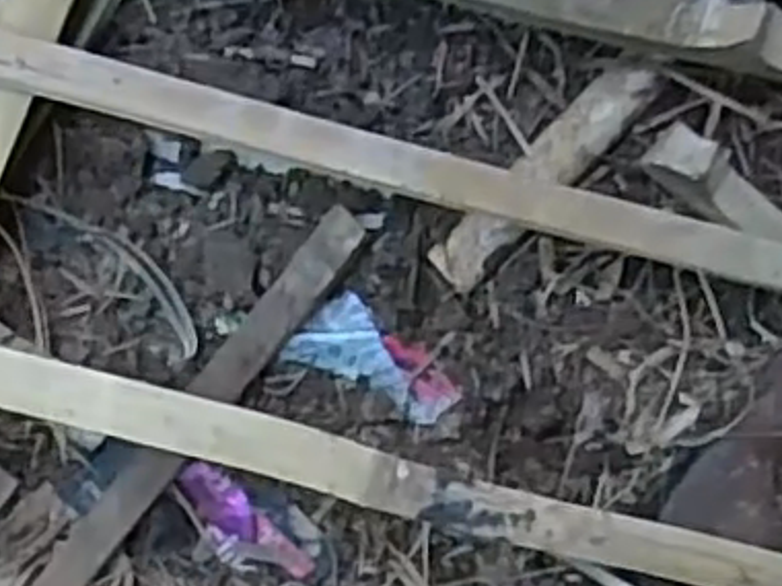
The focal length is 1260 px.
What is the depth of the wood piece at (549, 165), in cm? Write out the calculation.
Endpoints: (654, 63), (442, 279)
Actual span ≈ 10.8 cm
Span in pixels = √((654 - 442)² + (279 - 63)²) = 303 px
Distance = focal length × actual span / span in pixels = 1260 × 10.8 / 303 = 44.9 cm
